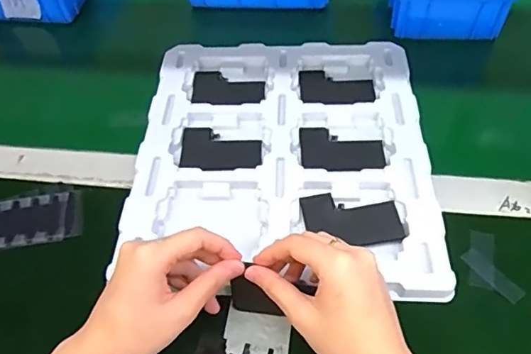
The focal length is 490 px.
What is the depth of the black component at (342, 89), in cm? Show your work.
Opposite edges: (298, 85), (375, 91)
Physical size ≈ 7.8 cm
Size in pixels = √((375 − 298)² + (91 − 85)²) = 77 px
Depth = focal length × physical size ÷ size in pixels = 490 × 7.8 ÷ 77 = 49.6 cm
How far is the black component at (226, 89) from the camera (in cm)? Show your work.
Opposite edges: (192, 85), (265, 92)
Physical size ≈ 8.0 cm
Size in pixels = √((265 − 192)² + (92 − 85)²) = 73 px
Depth = focal length × physical size ÷ size in pixels = 490 × 8.0 ÷ 73 = 53.7 cm
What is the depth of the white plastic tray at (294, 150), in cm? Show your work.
Opposite edges: (117, 226), (445, 224)
Physical size ≈ 31.9 cm
Size in pixels = √((445 − 117)² + (226 − 224)²) = 328 px
Depth = focal length × physical size ÷ size in pixels = 490 × 31.9 ÷ 328 = 47.7 cm
